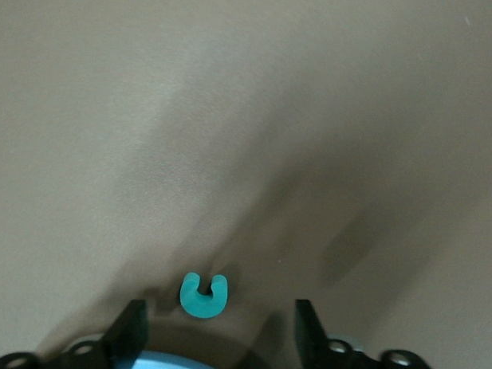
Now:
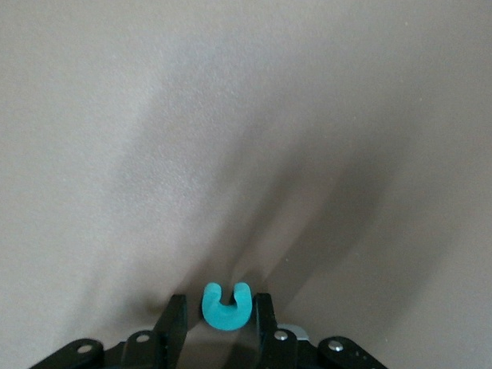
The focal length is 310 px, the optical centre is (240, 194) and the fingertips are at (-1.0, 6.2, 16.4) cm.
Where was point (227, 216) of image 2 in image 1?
[229, 213]
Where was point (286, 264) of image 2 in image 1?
[279, 265]
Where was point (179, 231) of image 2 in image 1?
[182, 221]
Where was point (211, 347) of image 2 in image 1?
[185, 330]
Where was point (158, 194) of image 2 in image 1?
[167, 184]
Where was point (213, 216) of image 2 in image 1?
[216, 211]
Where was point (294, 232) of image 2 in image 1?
[291, 233]
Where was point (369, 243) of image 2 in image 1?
[360, 246]
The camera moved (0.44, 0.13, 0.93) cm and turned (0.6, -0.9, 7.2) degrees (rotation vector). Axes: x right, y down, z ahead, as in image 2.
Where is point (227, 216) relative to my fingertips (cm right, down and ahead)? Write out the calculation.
Same point in image 1: (229, 213)
Lens distortion: small
With the camera's turn undone = (229, 213) rotated by (-0.6, 0.9, -7.2) degrees = (237, 217)
Shift in x = 237 - 227 = 10 px
Pixels from centre = 237 - 240 = -3 px
Depth = (focal length * move right - pixels from centre * move ahead) / shift = (310 * 0.44 - (-3) * 0.93) / 10 = (136.4 - (-2.79)) / 10 = 139.19 / 10 = 13.9 cm
Right of the camera = (x - centre x) * depth / focal length = (227 - 240) * 13.9 / 310 = -0.6 cm
Down from the camera = (y - centre y) * depth / focal length = (216 - 194) * 13.9 / 310 = 1.0 cm
From the fingertips = (right, down, depth) - fingertips = (-0.6, 1.0, 13.9) - (-1.0, 6.2, 16.4) = (0.4, -5.2, -2.5) cm
Between the fingers? no
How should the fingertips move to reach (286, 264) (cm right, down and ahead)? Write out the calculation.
Same point in image 1: (279, 265)
Lens distortion: small
With the camera's turn undone = (279, 265) rotated by (-0.6, 0.9, -7.2) degrees = (293, 263)
Shift in x = 293 - 286 = 7 px, too small to triangulate
Depth by eye: about 15.3 cm
Right of the camera = (x - centre x) * depth / focal length = (286 - 240) * 15.3 / 310 = 2.3 cm
Down from the camera = (y - centre y) * depth / focal length = (264 - 194) * 15.3 / 310 = 3.5 cm
From the fingertips = (right, down, depth) - fingertips = (2.3, 3.5, 15.3) - (-1.0, 6.2, 16.4) = (3.3, -2.7, -1.1) cm
Between the fingers? no
